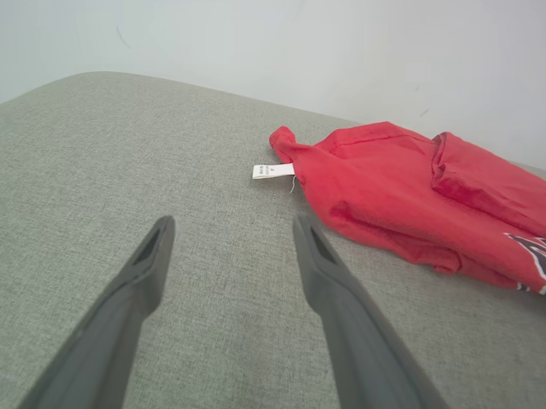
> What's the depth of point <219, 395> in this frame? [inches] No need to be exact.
~5 inches
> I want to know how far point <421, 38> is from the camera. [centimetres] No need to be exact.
~53 centimetres
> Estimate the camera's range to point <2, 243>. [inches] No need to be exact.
~6 inches
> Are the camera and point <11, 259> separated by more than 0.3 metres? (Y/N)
N
